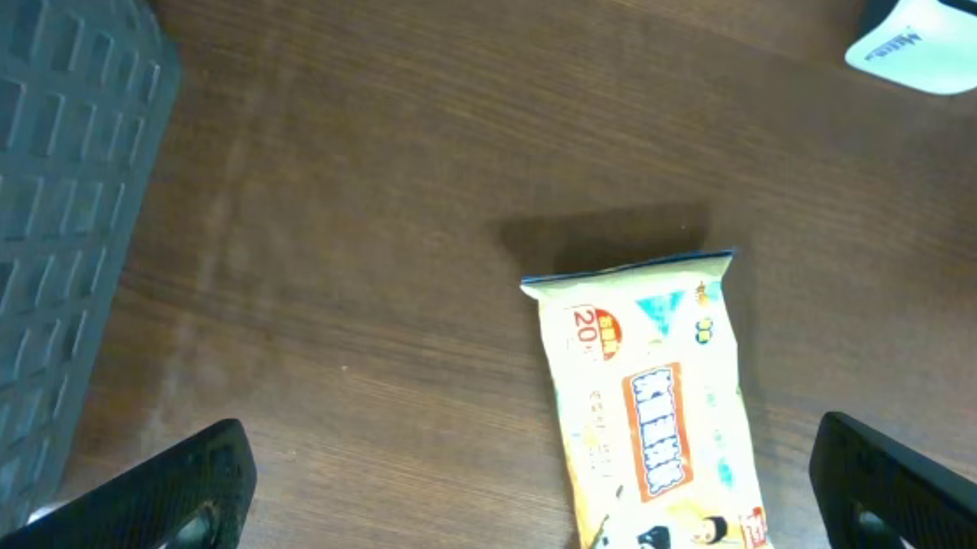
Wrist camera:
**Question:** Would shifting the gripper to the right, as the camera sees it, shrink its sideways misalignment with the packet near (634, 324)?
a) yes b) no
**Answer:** a

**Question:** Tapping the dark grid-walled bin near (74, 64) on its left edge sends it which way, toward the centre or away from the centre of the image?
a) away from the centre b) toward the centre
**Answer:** b

